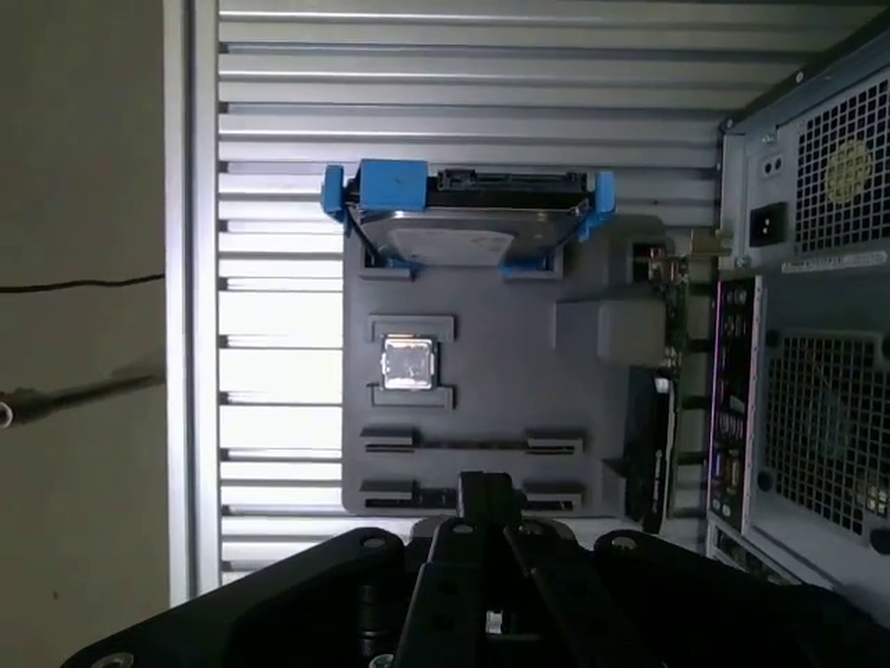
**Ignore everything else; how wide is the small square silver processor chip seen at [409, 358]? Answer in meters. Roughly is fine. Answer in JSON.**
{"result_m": 0.03}

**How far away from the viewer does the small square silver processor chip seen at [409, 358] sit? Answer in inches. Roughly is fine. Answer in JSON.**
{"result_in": 14}

